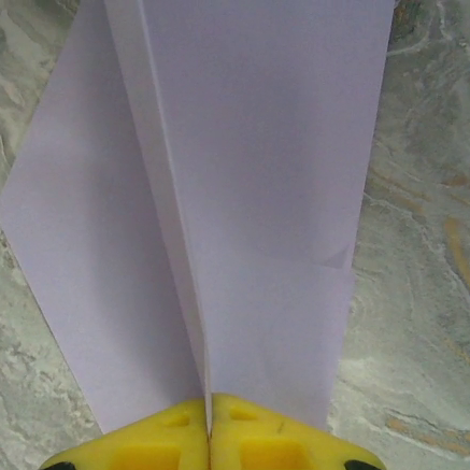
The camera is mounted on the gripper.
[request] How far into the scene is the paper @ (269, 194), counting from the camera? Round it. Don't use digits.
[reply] eleven centimetres
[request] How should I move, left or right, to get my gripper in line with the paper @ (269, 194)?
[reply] right
